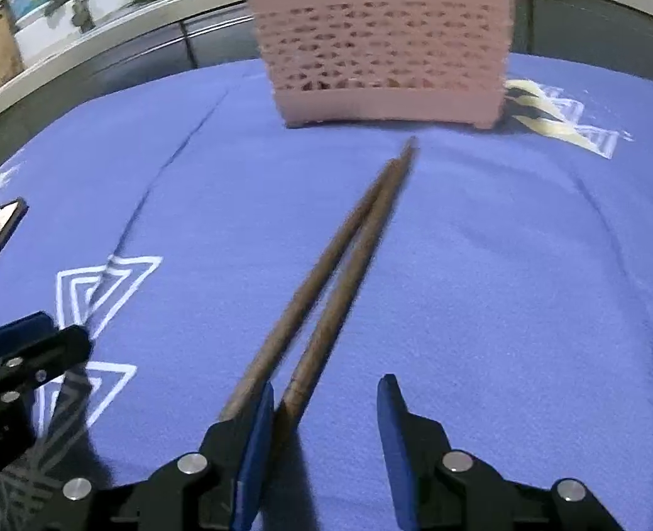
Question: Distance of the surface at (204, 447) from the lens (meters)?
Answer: 0.084 m.

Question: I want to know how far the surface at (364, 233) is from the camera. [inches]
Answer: 6.9 in.

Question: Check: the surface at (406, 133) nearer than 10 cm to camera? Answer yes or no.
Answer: No.

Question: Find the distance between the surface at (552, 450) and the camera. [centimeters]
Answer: 10.0 cm.

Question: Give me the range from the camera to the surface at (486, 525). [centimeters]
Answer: 5.6 cm.

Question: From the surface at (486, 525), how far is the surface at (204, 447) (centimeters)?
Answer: 6.7 cm.

